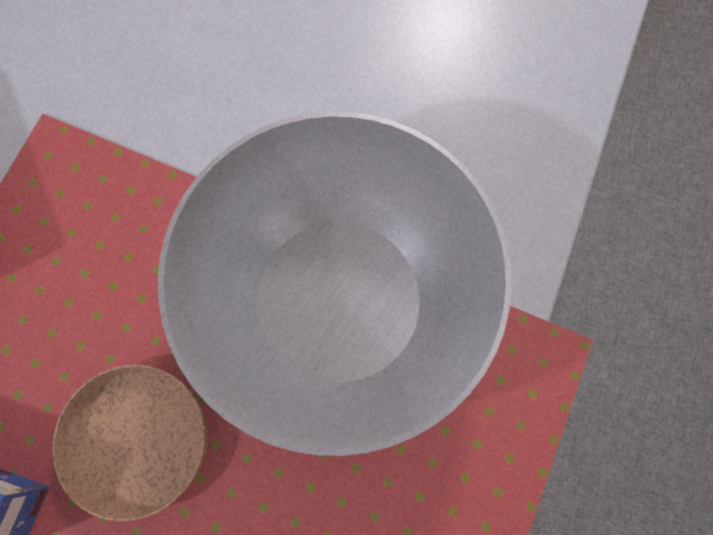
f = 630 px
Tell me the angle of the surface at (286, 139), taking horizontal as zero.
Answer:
~82 deg
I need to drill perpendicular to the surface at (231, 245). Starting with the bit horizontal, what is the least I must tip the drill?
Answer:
~38 deg
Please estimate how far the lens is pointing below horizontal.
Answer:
~76 deg
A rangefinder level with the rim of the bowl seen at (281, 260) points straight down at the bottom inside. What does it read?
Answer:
~7.9 centimeters
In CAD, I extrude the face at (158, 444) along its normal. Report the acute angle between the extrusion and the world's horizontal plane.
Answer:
~90 deg
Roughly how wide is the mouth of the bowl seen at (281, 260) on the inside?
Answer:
~18.8 centimeters
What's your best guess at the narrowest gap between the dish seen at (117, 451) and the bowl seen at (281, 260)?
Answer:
~3.0 centimeters
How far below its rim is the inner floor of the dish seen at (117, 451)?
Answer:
~1.4 centimeters
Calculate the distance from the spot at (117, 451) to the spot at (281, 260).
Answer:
~16.0 centimeters
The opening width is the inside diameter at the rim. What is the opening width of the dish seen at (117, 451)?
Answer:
~9.0 centimeters
